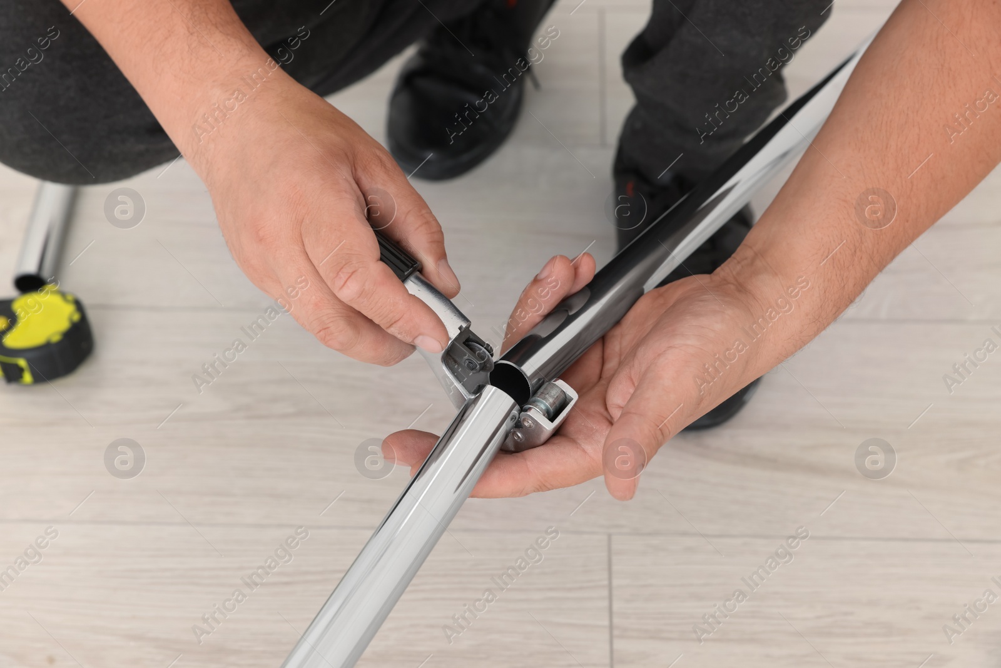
width of the chrome metal pipe at [672, 240] (inches): 1.1
width of the black work shoe at [704, 260] (inches): 4.1
the black work shoe at [704, 260] depth from viewpoint (inches): 31.6
camera range to the chrome metal pipe at [672, 240] (inches): 27.0
